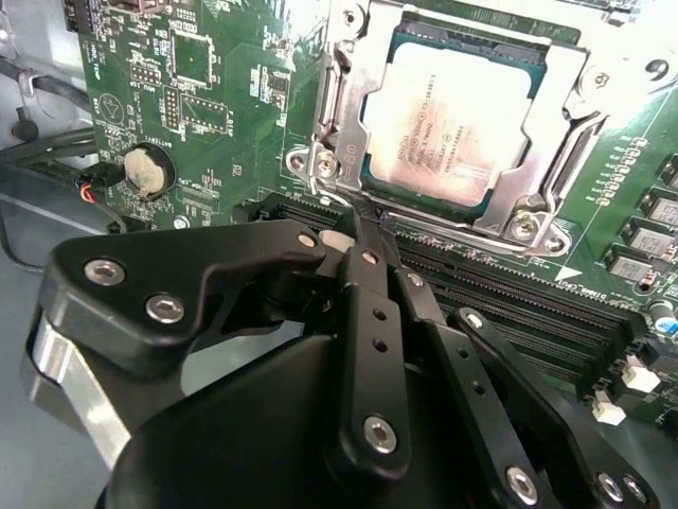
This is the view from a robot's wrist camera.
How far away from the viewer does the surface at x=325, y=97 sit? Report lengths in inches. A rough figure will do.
5 in
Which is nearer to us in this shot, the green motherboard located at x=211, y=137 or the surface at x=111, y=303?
The surface at x=111, y=303
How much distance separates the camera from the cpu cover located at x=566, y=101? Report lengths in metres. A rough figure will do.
0.11 m
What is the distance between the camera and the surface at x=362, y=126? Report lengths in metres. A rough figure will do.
0.13 m
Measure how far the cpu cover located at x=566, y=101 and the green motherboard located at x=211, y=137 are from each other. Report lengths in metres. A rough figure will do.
0.12 m
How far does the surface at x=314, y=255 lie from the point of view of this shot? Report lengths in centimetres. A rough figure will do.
11 cm
